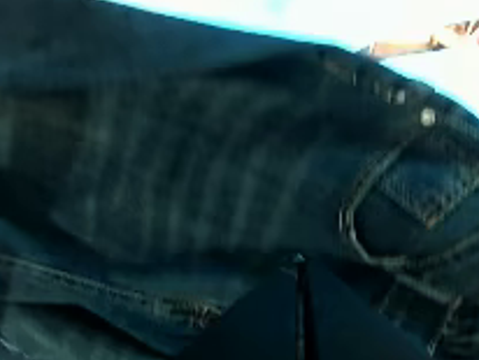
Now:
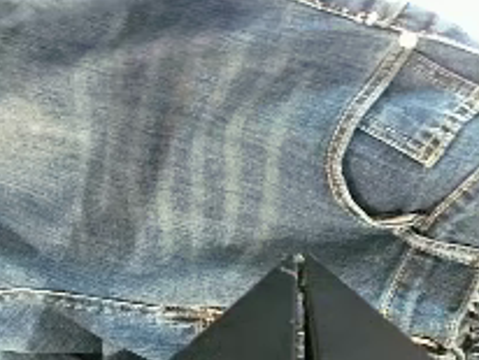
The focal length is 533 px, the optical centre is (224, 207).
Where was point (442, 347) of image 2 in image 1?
hidden
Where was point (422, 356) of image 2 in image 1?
on the gripper
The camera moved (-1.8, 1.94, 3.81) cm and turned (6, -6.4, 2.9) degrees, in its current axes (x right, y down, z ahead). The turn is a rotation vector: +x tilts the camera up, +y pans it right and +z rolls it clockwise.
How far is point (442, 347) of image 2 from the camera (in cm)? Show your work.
In image 1: hidden, so can't triangulate
Depth by eye ≈ 30.8 cm
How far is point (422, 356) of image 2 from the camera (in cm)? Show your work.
In image 1: it moves with the camera, so can't triangulate
Depth by eye ≈ 10.2 cm
